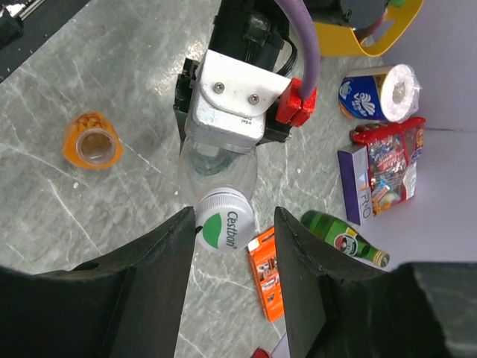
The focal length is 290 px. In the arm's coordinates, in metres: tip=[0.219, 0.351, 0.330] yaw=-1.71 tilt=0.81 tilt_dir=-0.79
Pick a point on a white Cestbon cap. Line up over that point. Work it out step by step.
White Cestbon cap: pixel (224, 212)
Where the gripper would land: (232, 213)
Offset right in the picture: about -0.004 m
Offset up in the picture: about 0.000 m
Picture right, in the arm's axes = (cos(yaw), sin(yaw)) = (cos(-1.71), sin(-1.71)) = (-0.139, -0.990)
Picture up, in the arm's axes = (-sin(yaw), cos(yaw)) = (0.990, -0.139)
Move = offset right * picture right + offset up * picture up = -0.004 * (-0.139, -0.990) + 0.000 * (0.990, -0.139) = (0.001, 0.004) m
Goal = tip + move = (0.219, 0.351) + (0.001, 0.004) = (0.220, 0.355) m
Length of the move = sqrt(0.001^2 + 0.004^2) = 0.004 m
Lined up before the move (within 0.02 m)? 0.004 < 0.02, so yes
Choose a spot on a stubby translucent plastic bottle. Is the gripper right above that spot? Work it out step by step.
Stubby translucent plastic bottle: pixel (218, 177)
Where the gripper would land: (232, 213)
Offset right in the picture: about 0.012 m, ignoring height (the point only appears left of the landing spot because of the viewpoint)
Offset up in the picture: about 0.009 m
Picture right, in the arm's axes = (cos(yaw), sin(yaw)) = (cos(-1.71), sin(-1.71)) = (-0.139, -0.990)
Picture up, in the arm's axes = (-sin(yaw), cos(yaw)) = (0.990, -0.139)
Move = offset right * picture right + offset up * picture up = 0.012 * (-0.139, -0.990) + 0.009 * (0.990, -0.139) = (0.007, -0.013) m
Goal = tip + move = (0.219, 0.351) + (0.007, -0.013) = (0.226, 0.338) m
Length of the move = sqrt(0.007^2 + (-0.013)^2) = 0.015 m
Lined up (within 0.02 m)? 0.015 < 0.02, so yes
